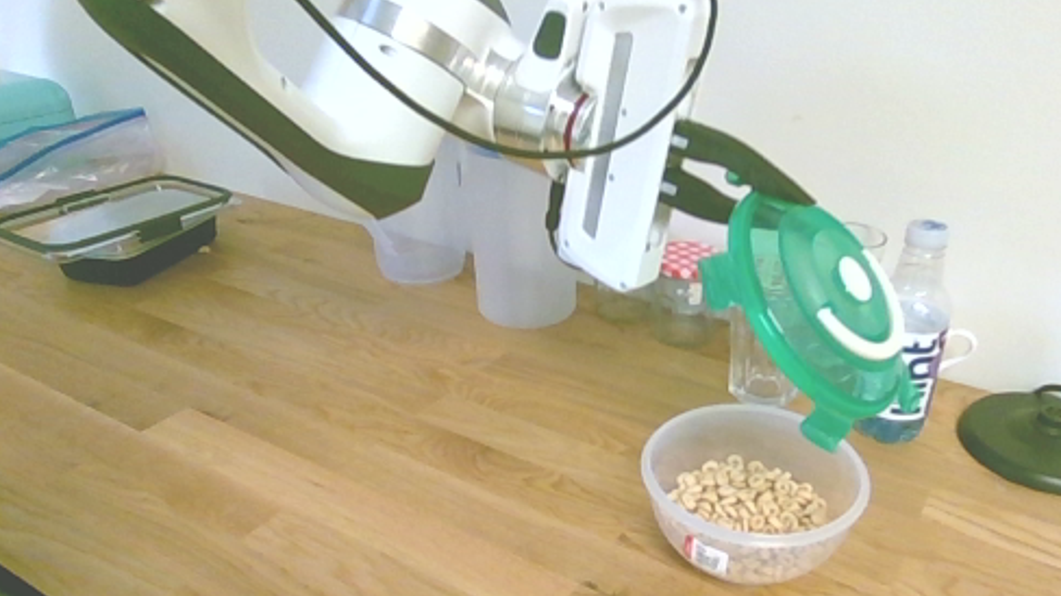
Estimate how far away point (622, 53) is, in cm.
53.7
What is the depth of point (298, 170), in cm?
51.2
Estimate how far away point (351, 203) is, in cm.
53.6
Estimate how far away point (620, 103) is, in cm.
54.6
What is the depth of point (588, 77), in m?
0.548
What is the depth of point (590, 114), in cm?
56.2
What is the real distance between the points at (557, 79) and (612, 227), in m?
0.104
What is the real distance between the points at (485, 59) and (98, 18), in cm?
24.8
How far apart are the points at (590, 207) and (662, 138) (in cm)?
7.9
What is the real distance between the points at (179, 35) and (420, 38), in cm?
16.3
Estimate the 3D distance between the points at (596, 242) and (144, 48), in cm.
30.1
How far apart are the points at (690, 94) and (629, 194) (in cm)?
7.5
